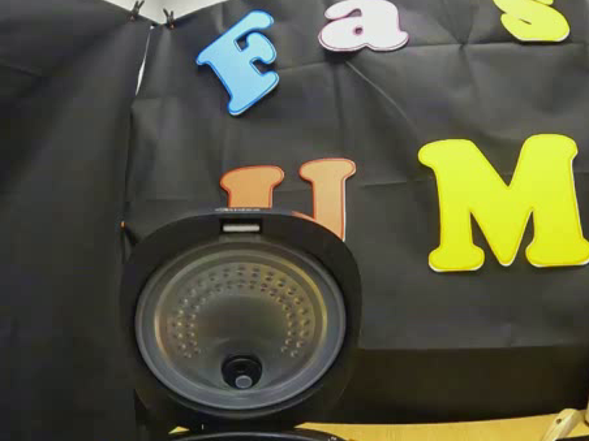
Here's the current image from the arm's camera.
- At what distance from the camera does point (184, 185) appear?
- 100.4 centimeters, roughly.
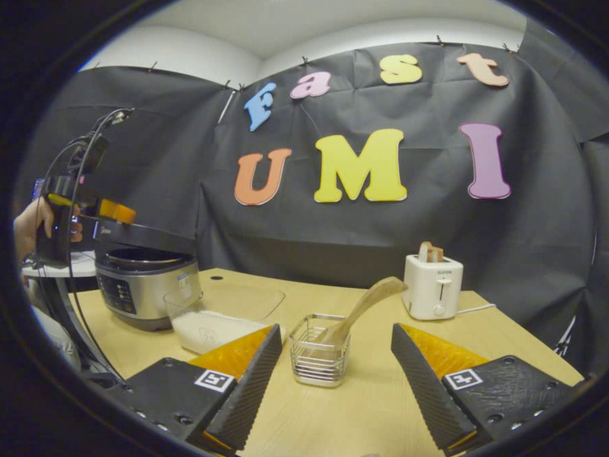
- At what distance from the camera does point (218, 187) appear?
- 119.0 centimeters, roughly.
